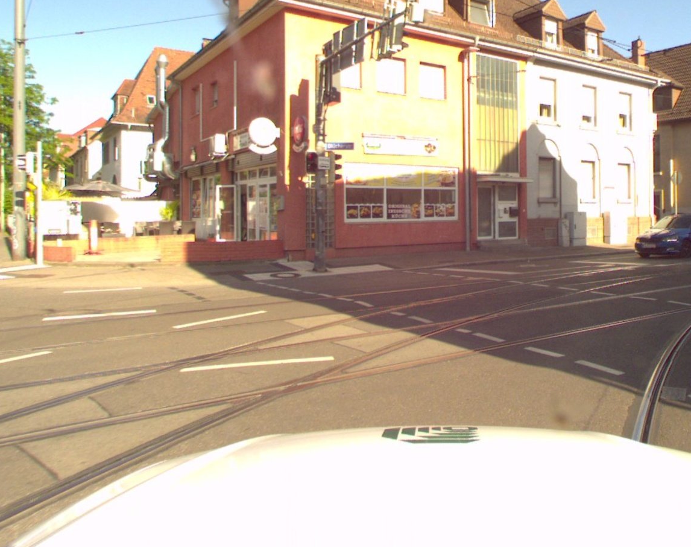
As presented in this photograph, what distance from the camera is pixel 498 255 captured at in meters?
19.1

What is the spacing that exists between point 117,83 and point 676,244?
37803 mm

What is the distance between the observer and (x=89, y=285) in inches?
565

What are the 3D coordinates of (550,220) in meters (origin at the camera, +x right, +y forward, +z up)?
(8.30, 22.56, 2.06)

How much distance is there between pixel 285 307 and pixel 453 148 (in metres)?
12.3

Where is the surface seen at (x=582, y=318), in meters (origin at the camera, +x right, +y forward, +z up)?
(3.26, 7.75, -0.61)

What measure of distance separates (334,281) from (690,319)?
8143 millimetres

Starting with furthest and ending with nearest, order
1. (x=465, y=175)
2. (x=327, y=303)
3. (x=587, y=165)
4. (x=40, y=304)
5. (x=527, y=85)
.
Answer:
(x=587, y=165) > (x=527, y=85) > (x=465, y=175) > (x=40, y=304) > (x=327, y=303)

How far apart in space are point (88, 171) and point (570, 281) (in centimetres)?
5162

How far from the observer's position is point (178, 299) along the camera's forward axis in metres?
11.5

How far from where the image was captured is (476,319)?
8.22m

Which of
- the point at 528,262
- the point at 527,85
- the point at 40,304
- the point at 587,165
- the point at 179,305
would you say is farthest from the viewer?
the point at 587,165

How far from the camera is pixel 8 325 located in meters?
9.12

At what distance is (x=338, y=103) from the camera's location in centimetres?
1546

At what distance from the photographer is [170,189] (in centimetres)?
2963

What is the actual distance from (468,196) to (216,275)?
30.4 ft

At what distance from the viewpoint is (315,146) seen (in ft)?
57.2

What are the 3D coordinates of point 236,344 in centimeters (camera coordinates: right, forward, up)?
(-120, 708, -77)

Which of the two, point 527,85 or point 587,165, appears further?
point 587,165

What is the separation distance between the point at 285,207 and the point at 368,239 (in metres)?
2.93

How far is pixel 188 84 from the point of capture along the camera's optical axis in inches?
1017

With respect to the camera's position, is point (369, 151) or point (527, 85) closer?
point (369, 151)
